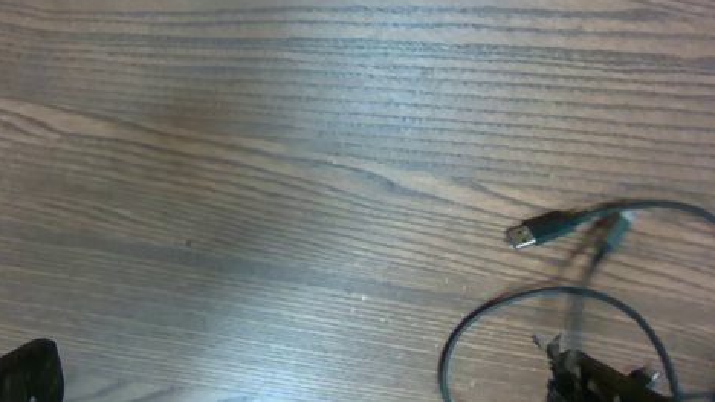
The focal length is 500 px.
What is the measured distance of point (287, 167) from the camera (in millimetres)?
291

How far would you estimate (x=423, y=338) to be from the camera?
0.328 metres

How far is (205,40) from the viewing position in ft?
0.883

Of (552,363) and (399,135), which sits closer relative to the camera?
(399,135)

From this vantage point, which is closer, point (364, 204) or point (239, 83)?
point (239, 83)

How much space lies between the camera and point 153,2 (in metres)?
0.261

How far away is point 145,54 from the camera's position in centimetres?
26.6

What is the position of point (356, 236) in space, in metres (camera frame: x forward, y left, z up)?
(0.307, 0.001, -0.021)

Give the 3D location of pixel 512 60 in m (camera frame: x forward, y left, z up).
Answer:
(0.298, -0.090, 0.082)

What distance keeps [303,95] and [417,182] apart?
0.086 m

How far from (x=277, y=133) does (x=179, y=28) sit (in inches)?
3.12

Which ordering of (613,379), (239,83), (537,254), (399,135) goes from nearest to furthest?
(613,379) → (239,83) → (399,135) → (537,254)

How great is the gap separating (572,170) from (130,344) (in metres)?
0.295

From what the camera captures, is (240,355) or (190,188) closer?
(190,188)

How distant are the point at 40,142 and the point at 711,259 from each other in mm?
426

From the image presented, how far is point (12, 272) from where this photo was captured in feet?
0.916

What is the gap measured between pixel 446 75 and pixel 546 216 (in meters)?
0.109

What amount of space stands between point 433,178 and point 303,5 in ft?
0.412

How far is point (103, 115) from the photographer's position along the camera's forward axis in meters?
0.269

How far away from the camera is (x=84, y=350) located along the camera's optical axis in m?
0.296

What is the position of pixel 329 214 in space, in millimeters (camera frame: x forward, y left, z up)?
(301, 18, -8)

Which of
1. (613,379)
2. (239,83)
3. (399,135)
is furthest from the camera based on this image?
(399,135)

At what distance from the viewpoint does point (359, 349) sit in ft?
1.060
